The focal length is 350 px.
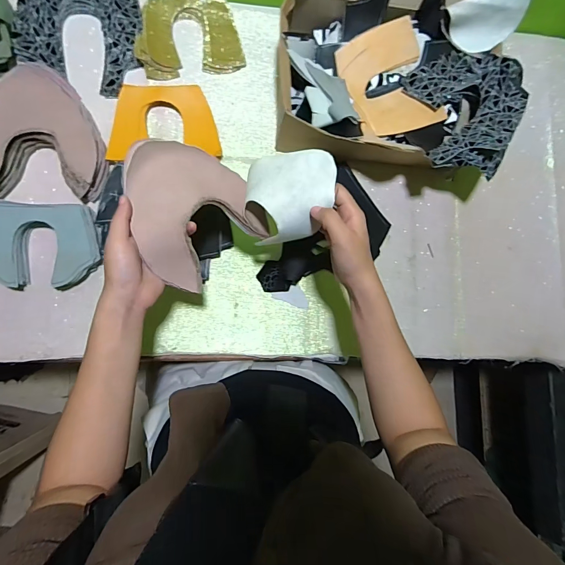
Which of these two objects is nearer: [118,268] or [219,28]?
[118,268]

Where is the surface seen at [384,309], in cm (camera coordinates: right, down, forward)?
(11.3, 3.0, 39.0)

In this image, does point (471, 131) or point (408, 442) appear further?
point (471, 131)

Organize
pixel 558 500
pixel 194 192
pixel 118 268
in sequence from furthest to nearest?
pixel 558 500 → pixel 194 192 → pixel 118 268

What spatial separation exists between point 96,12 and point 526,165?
30.38 inches

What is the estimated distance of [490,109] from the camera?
50.9 centimetres

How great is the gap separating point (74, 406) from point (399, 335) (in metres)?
0.346

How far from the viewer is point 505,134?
48.0 centimetres

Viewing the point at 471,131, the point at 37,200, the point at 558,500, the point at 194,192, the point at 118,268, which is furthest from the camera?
the point at 558,500

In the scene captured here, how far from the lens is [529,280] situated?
1.984 feet

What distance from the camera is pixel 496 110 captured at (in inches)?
19.92

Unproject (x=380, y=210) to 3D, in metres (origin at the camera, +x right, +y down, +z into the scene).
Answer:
(0.166, -0.122, 0.598)

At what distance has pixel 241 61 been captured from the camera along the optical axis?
0.578 metres

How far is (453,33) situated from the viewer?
52.6 centimetres

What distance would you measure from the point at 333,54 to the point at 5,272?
0.579m

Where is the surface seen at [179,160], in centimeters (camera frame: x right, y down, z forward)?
(-11.2, -13.1, 37.9)

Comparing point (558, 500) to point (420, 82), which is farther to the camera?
point (558, 500)

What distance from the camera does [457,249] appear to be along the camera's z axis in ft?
1.991

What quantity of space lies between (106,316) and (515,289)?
2.070 ft

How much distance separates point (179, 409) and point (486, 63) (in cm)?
64.1

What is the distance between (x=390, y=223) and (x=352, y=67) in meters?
0.249

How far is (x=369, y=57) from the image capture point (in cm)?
53.6

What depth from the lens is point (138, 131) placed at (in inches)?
21.66
